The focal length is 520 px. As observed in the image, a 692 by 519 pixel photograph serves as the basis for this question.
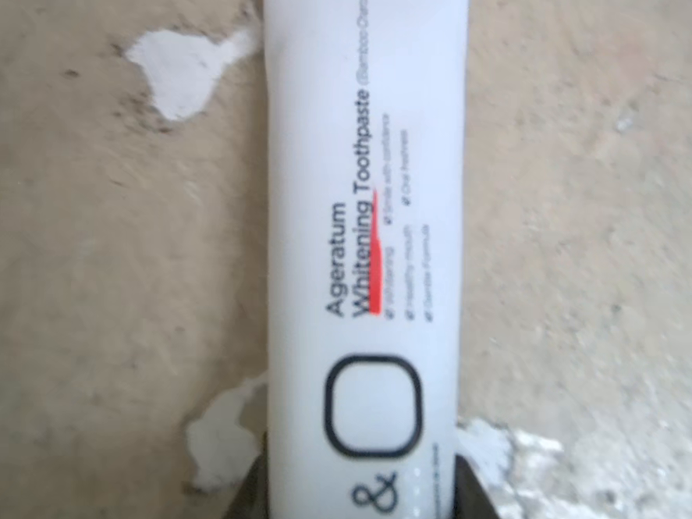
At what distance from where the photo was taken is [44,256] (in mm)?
107

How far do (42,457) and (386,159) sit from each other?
0.267 feet

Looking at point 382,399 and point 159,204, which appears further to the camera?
point 159,204

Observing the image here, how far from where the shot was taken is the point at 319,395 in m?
0.081

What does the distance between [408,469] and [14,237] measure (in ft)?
0.283

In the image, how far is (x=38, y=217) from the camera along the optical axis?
0.108 meters

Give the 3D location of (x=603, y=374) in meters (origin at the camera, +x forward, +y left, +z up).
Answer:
(0.112, -0.054, -0.022)

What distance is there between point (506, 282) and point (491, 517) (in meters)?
0.046

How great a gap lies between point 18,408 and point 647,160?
14.0 centimetres

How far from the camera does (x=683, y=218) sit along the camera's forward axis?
4.60 inches

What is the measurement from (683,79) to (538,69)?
0.037 m

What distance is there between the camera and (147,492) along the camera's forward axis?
0.341 ft

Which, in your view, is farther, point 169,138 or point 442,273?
point 169,138

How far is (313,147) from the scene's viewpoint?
0.300 feet

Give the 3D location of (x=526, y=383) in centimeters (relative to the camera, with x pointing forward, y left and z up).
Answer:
(11.1, -3.8, -2.3)

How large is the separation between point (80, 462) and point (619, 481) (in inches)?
4.11

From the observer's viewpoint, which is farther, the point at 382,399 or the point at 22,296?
the point at 22,296

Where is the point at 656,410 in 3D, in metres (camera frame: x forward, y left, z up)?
(0.112, -0.065, -0.029)

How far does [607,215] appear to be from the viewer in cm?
11.6

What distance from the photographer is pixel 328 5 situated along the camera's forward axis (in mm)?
99

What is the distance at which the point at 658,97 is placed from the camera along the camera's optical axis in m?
0.120
